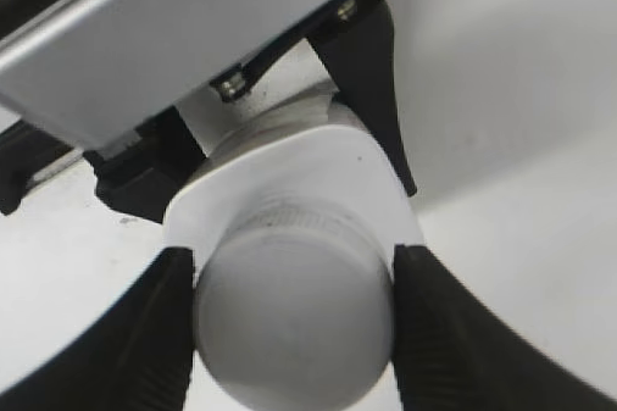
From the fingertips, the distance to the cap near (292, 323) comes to 1.3cm.
